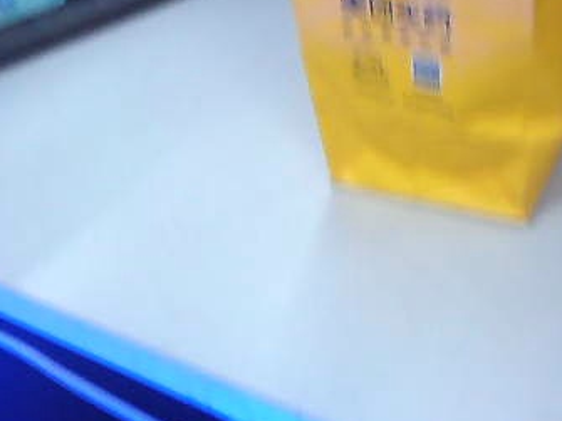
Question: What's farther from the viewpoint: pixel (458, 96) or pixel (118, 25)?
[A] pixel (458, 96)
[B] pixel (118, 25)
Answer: B

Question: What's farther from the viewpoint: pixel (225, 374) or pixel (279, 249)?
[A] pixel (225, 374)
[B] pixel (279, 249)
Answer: B

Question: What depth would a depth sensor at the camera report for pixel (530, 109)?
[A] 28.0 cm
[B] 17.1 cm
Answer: A

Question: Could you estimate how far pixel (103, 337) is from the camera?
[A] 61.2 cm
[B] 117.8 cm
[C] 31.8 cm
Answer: C

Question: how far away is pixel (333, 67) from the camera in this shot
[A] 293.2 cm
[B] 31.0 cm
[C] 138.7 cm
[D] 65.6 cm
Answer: B

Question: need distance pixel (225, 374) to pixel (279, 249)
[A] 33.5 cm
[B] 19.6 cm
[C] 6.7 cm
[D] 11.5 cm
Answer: C

